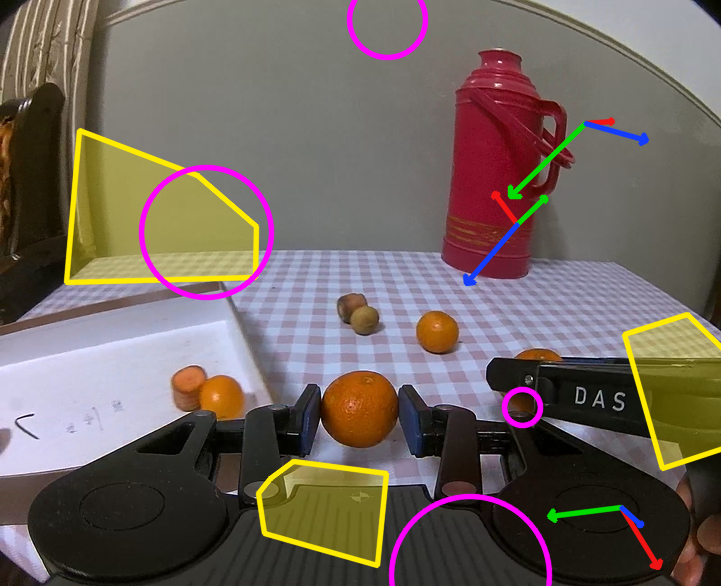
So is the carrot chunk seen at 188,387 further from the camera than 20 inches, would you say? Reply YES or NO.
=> NO
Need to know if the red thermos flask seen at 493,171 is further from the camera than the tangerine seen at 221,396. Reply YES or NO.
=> YES
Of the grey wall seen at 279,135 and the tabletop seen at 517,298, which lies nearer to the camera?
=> the tabletop
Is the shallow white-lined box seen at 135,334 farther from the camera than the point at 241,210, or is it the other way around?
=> the point at 241,210
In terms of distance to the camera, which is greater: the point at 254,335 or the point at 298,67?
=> the point at 298,67
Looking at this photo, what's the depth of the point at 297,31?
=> about 16.8 inches
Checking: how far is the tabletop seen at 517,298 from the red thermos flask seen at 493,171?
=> about 7.1 inches
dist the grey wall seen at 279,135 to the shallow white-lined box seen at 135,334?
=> about 15.9 inches
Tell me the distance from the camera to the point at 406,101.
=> about 19.5 inches
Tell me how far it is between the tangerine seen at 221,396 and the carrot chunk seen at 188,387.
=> about 1.2 inches
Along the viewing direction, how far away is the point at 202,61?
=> about 17.0 inches
